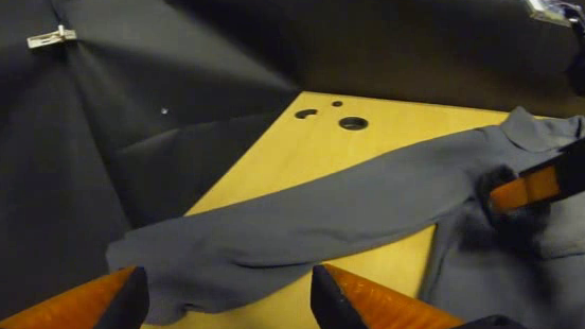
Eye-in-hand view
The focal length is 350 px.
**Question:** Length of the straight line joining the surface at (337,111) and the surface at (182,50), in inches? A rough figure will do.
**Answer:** 14 inches

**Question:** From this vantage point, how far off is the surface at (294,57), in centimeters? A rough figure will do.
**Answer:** 65 centimeters

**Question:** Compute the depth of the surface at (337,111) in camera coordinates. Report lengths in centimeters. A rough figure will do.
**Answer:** 66 centimeters

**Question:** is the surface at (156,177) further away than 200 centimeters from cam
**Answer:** Nope

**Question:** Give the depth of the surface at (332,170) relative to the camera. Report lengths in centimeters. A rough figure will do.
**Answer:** 49 centimeters

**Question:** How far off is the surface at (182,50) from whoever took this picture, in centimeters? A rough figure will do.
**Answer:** 62 centimeters

